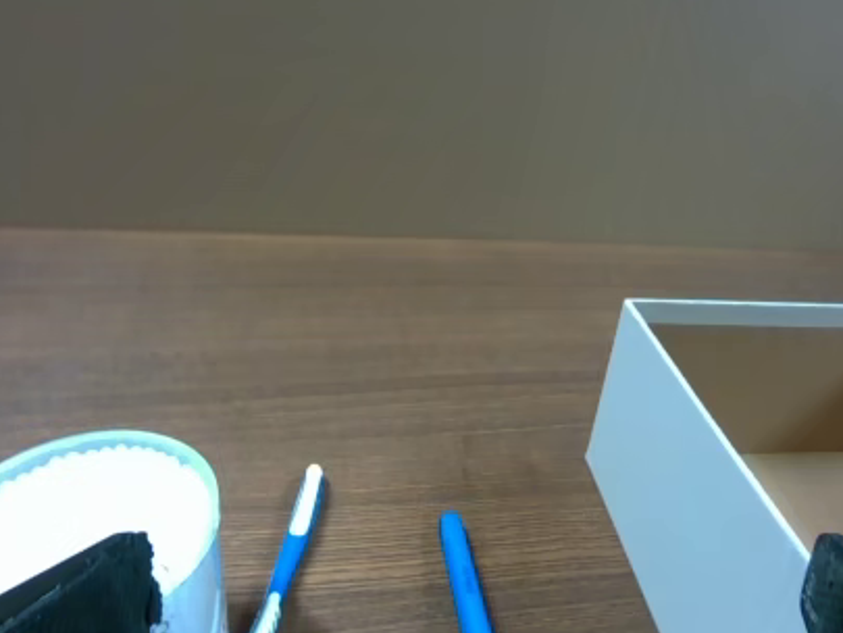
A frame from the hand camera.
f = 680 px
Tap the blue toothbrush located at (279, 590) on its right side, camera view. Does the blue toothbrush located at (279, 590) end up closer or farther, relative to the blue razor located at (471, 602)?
farther

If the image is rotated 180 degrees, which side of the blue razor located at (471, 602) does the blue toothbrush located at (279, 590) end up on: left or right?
right

